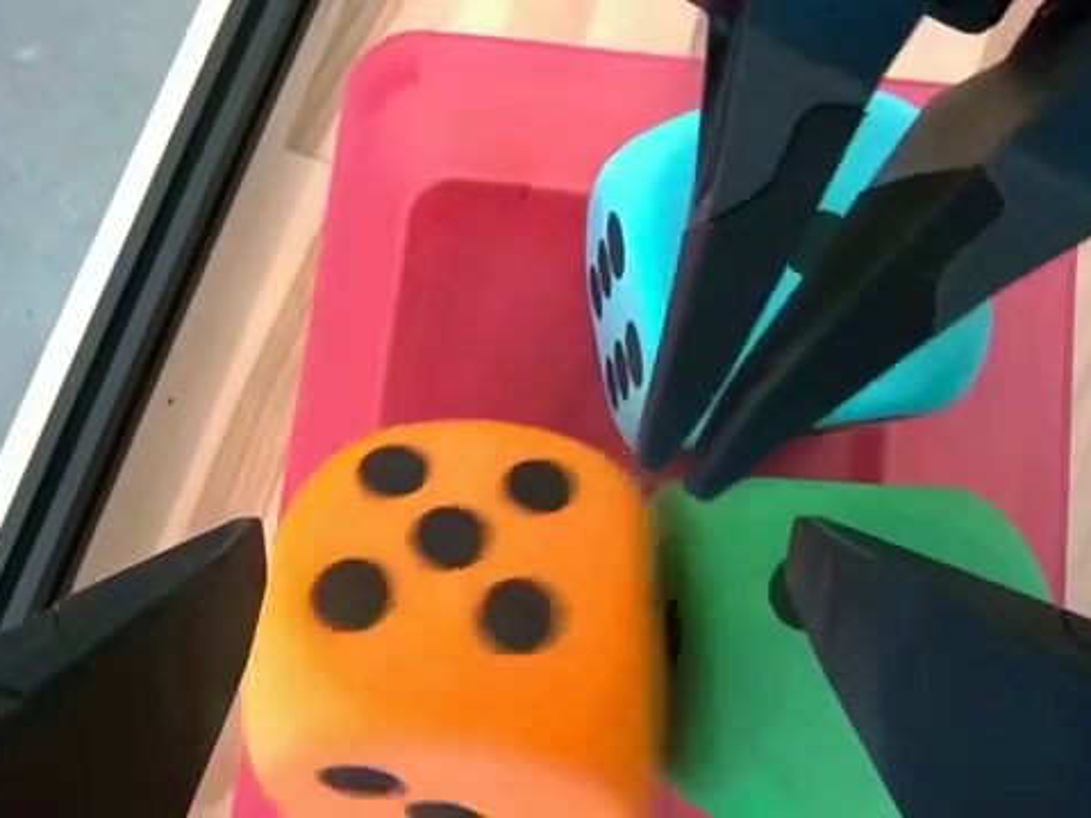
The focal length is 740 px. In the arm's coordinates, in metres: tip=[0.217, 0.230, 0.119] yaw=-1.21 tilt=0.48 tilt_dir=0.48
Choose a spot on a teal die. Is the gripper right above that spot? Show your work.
Teal die: pixel (937, 371)
Spot straight below the gripper: (523, 525)
Gap right in the picture ~ 0.091 m
Gap up in the picture ~ 0.035 m
Picture right, in the arm's axes = (cos(yaw), sin(yaw)) = (cos(-1.21), sin(-1.21)) = (0.353, -0.936)
Picture up, in the arm's axes = (-sin(yaw), cos(yaw)) = (0.936, 0.353)
Move = gap right * picture right + gap up * picture up = 0.091 * (0.353, -0.936) + 0.035 * (0.936, 0.353) = (0.065, -0.073) m
Goal = tip + move = (0.217, 0.230) + (0.065, -0.073) = (0.282, 0.157) m
Length of the move = sqrt(0.065**2 + (-0.073)**2) = 0.098 m
Lined up (within 0.02 m)? 0.098 >= 0.02, so no
